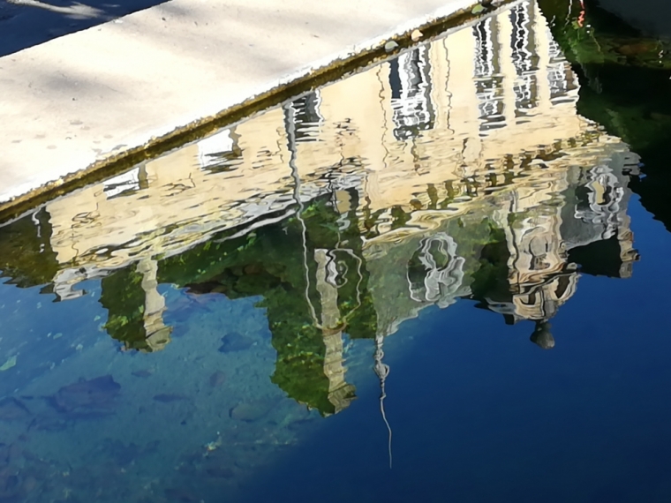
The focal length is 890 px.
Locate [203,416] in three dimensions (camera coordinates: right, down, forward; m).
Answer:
(-0.59, 0.73, 3.94)

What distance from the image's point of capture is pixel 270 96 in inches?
249

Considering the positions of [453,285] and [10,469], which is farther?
[453,285]

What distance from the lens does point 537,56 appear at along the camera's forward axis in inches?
282

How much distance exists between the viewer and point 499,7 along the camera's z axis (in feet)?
26.5

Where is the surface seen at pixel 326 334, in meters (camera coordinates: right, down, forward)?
(-0.05, 0.41, 4.42)

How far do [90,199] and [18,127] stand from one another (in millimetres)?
856

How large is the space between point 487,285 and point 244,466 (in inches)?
66.9

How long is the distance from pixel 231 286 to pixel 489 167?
1871 mm

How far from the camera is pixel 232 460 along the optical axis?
12.1 feet

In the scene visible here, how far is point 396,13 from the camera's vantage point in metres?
7.42

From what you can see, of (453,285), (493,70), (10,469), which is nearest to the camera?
(10,469)

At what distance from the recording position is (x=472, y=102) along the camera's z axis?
6426 mm

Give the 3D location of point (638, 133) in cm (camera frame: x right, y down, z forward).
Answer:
(198, -77, 579)

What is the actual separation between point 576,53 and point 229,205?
3458 millimetres

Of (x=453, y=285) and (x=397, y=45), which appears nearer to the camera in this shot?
(x=453, y=285)

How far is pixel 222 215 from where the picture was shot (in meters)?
5.13

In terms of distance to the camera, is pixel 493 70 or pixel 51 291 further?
pixel 493 70

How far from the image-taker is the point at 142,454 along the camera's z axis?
376 cm

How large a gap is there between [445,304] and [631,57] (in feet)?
11.4

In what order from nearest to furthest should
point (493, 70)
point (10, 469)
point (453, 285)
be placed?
point (10, 469)
point (453, 285)
point (493, 70)

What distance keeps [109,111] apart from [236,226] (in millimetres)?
1462

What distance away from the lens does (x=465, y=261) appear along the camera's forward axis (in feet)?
15.7
